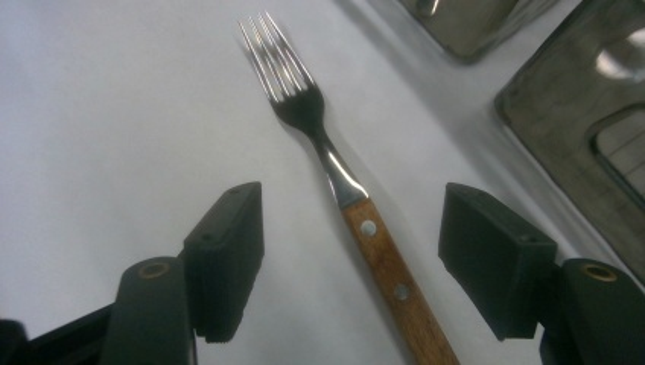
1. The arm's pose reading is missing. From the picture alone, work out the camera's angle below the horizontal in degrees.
77
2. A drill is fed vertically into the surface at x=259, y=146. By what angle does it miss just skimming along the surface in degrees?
90
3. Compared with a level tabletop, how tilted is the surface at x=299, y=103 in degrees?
4
